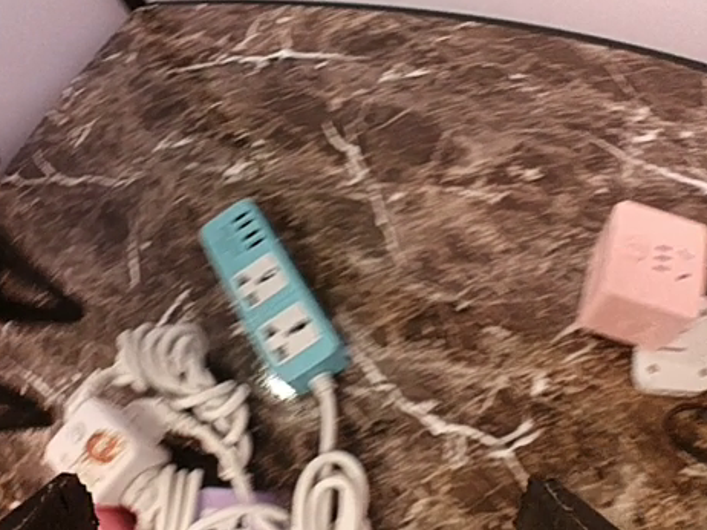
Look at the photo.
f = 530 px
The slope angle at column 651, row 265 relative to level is 7°.
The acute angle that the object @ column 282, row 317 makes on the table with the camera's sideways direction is 59°.
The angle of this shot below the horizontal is 59°.
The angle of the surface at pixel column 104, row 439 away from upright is 78°.
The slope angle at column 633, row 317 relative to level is 89°.
